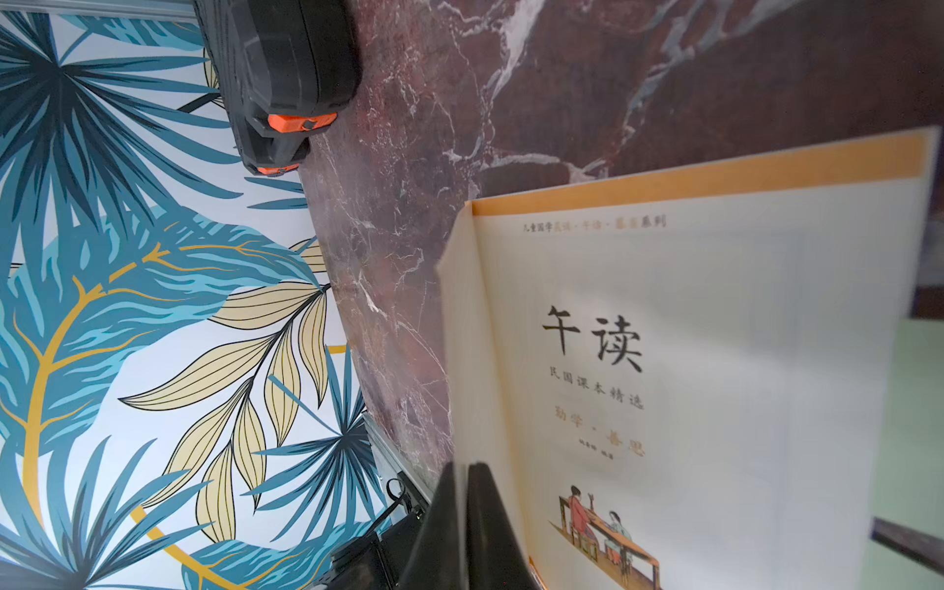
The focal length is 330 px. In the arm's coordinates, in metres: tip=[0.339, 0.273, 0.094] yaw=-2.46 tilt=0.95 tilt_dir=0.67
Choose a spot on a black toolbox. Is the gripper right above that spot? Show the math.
Black toolbox: pixel (280, 45)
Going straight down, the gripper lands at: (615, 375)
Gap right in the image ≈ -0.241 m
Gap up in the image ≈ 0.126 m
Image right, in the arm's axes = (cos(yaw), sin(yaw)) = (cos(-2.46), sin(-2.46)) = (-0.777, -0.630)
Image up, in the arm's axes = (-sin(yaw), cos(yaw)) = (0.630, -0.777)
Move = gap right × image right + gap up × image up = -0.241 × (-0.777, -0.630) + 0.126 × (0.630, -0.777) = (0.267, 0.054) m
Target = tip + move = (0.339, 0.273) + (0.267, 0.054) = (0.606, 0.327) m
Distance to move = √(0.267² + 0.054²) = 0.272 m
Lined up (within 0.02 m)? 0.272 ≥ 0.02, so no
